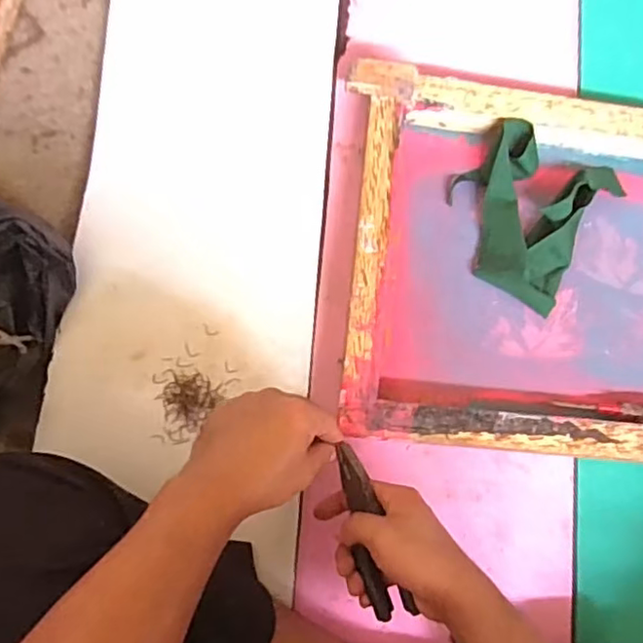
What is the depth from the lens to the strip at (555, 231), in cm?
65.8
